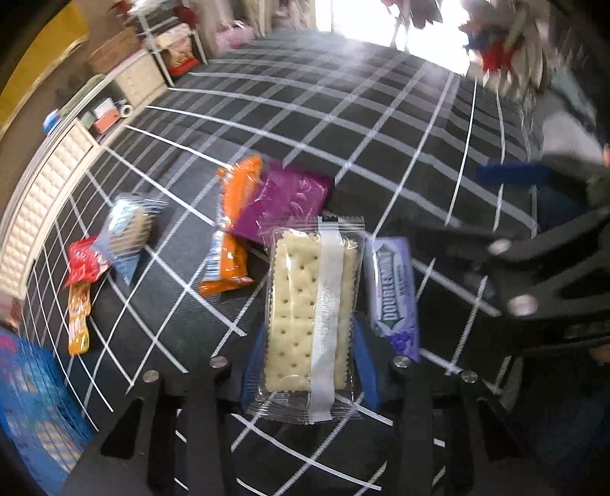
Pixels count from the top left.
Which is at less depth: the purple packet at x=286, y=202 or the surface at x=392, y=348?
It's the surface at x=392, y=348.
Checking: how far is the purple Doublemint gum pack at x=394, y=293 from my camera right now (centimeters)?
12.3 cm.
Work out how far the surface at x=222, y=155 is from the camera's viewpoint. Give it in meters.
It's roughly 0.197 m from the lens.
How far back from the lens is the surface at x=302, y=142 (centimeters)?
It's about 19.4 cm away.
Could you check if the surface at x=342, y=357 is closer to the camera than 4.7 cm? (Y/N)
N.
